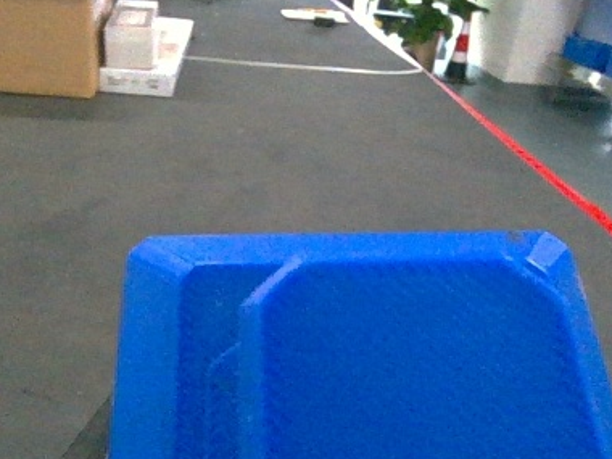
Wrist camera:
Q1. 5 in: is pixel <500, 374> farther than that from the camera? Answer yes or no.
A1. No.

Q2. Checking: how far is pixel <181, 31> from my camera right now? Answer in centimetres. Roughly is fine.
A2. 158

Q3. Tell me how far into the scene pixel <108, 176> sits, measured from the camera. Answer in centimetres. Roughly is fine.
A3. 90

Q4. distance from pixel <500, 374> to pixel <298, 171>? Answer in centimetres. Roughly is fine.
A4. 94

